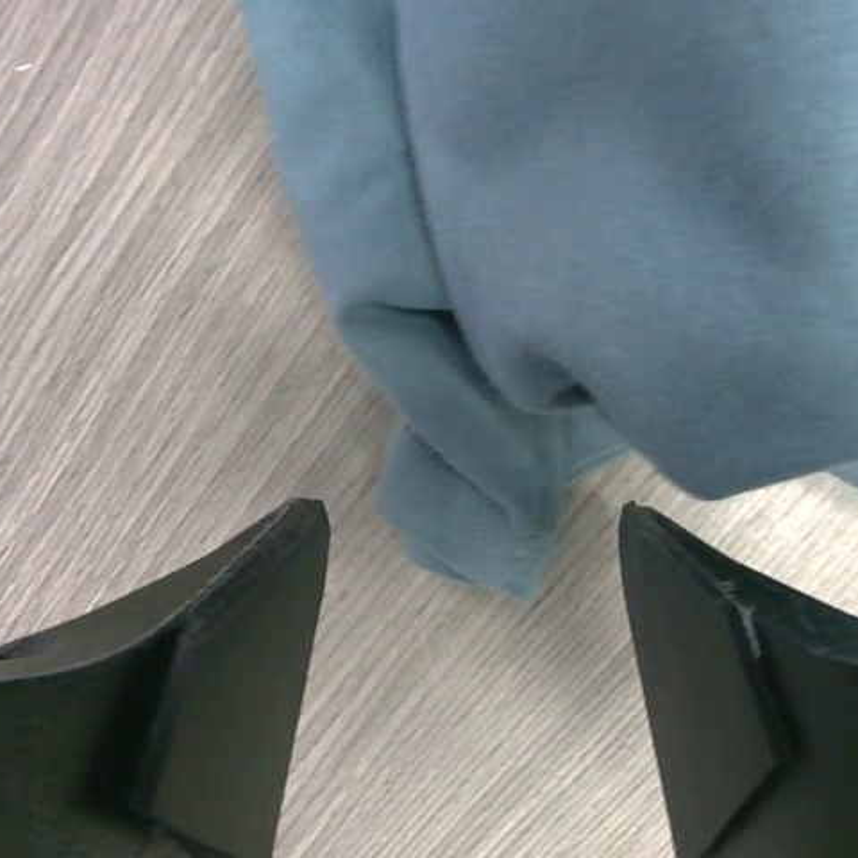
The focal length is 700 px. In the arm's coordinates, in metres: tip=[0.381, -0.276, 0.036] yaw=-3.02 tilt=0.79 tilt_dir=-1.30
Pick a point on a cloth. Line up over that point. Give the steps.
Cloth: at (733, 240)
Where the gripper would land: (476, 513)
Offset right in the picture ≈ 0.038 m
Offset up in the picture ≈ 0.046 m
Picture right, in the arm's axes = (cos(yaw), sin(yaw)) = (cos(-3.02), sin(-3.02)) = (-0.993, -0.121)
Picture up, in the arm's axes = (-sin(yaw), cos(yaw)) = (0.121, -0.993)
Move = offset right * picture right + offset up * picture up = 0.038 * (-0.993, -0.121) + 0.046 * (0.121, -0.993) = (-0.032, -0.050) m
New position = tip + move = (0.381, -0.276) + (-0.032, -0.050) = (0.349, -0.326) m
Distance to move = sqrt((-0.032)^2 + (-0.050)^2) = 0.059 m
Lined up to begin with (within 0.02 m)? 0.059 >= 0.02, so no
